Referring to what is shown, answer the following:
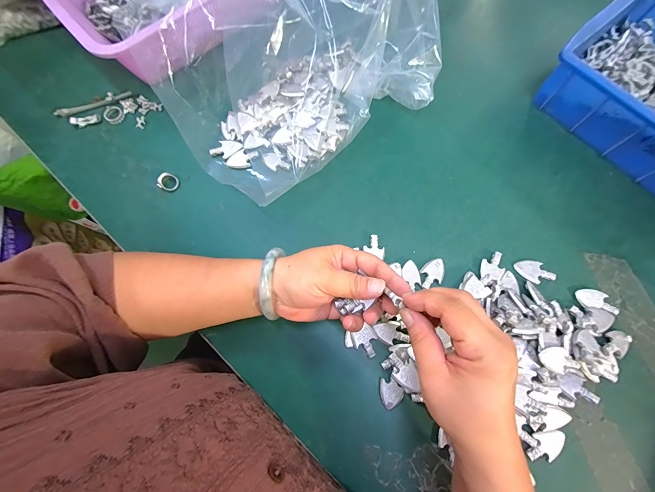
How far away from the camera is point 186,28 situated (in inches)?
12.49

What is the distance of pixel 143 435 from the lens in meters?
0.17

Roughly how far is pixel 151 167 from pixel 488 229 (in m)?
0.42

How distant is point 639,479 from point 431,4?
1.754ft

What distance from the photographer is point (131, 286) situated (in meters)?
0.26

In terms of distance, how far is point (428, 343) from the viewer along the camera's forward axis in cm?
21.5

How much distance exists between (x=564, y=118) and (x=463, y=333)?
13.79 inches

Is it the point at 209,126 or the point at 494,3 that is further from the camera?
the point at 494,3

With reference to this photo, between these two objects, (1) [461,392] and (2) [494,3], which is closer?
(1) [461,392]

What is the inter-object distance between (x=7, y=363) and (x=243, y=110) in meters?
0.33

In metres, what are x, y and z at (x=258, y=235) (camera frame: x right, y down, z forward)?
(-0.082, -0.012, 0.348)

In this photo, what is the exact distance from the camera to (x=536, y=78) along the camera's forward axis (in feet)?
1.32

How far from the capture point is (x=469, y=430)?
18.4 centimetres

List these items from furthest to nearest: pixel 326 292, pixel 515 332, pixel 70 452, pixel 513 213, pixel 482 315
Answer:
pixel 513 213 > pixel 515 332 > pixel 326 292 > pixel 482 315 > pixel 70 452

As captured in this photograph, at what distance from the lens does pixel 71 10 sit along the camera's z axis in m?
0.37

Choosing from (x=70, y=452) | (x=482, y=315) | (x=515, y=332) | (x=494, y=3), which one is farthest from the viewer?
(x=494, y=3)

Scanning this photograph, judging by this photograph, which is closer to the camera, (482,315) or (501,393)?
(501,393)

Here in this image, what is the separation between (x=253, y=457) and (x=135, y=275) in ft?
0.59

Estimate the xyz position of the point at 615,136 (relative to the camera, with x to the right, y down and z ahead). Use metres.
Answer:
(0.333, -0.127, 0.338)

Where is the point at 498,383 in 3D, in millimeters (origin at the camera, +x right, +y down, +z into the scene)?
(105, 84, 179)

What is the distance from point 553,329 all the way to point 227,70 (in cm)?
45.9

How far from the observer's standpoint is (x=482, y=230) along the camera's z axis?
0.34m

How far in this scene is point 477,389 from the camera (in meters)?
0.18
